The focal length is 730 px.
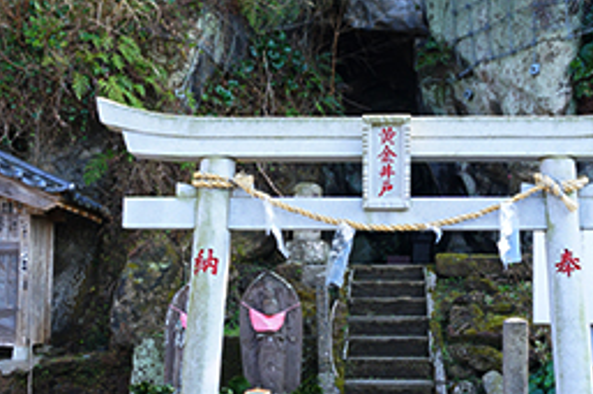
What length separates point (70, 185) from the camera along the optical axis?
29.3 ft

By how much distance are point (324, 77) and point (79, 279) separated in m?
6.71

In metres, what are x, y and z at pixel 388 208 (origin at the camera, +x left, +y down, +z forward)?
(-0.63, 0.08, 4.90)

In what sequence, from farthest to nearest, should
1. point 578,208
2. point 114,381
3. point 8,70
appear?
point 8,70, point 114,381, point 578,208

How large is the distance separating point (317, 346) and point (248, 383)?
113 centimetres

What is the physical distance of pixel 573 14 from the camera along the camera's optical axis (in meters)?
12.0

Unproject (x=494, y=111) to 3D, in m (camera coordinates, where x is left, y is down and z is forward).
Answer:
(-3.57, -1.51, 12.94)

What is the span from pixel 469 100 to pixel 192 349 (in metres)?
9.71

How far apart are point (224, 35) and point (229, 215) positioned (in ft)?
27.0

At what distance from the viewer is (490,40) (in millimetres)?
13001

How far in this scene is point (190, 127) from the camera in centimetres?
509

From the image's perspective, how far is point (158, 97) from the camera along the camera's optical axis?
429 inches

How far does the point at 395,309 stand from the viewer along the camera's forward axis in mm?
9489

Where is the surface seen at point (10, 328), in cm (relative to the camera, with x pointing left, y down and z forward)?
(334, 157, 880)

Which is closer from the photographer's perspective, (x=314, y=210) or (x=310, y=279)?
(x=314, y=210)

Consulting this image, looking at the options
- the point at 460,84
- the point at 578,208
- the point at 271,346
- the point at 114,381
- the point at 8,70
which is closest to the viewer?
the point at 578,208

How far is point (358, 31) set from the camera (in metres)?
15.3

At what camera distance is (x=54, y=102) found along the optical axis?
34.5ft

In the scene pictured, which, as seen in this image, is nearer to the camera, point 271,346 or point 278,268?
point 271,346

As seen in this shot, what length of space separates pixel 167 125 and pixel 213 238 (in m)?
0.83

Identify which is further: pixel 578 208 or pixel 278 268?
pixel 278 268

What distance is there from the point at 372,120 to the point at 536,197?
1.24 meters

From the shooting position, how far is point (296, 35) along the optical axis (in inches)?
573
